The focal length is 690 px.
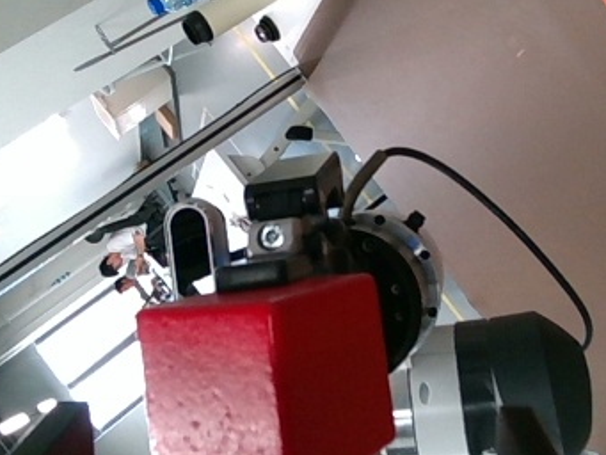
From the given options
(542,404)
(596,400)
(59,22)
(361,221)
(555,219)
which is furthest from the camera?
(59,22)

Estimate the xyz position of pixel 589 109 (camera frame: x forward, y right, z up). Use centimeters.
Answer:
(88.4, 38.2, 15.7)

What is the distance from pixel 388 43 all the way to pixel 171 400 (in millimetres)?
1077

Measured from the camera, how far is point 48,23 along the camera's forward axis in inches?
103.99

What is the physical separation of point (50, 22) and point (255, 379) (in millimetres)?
2774

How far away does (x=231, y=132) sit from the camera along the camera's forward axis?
150.3 centimetres

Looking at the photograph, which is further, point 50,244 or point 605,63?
point 50,244

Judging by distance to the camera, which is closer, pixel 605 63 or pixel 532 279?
pixel 605 63

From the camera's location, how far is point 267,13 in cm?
150.8

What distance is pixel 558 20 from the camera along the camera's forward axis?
827mm

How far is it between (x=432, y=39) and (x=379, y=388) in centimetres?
95.0

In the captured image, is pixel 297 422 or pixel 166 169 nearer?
pixel 297 422

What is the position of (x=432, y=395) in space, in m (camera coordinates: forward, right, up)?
(0.468, 0.088, -0.112)

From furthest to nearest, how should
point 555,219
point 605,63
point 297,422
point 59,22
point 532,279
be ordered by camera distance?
point 59,22
point 532,279
point 555,219
point 605,63
point 297,422

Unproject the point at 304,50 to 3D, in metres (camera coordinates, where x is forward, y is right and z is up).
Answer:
(1.481, 0.004, 0.387)

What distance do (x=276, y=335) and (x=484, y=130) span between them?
1010 millimetres

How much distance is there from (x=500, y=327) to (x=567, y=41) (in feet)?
1.694

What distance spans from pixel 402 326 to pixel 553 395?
15.4 cm

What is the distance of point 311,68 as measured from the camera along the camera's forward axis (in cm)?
150.9

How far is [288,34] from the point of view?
149.6 cm

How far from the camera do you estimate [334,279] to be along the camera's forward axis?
0.208 m

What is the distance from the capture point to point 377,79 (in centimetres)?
129.8

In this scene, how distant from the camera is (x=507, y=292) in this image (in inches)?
56.30
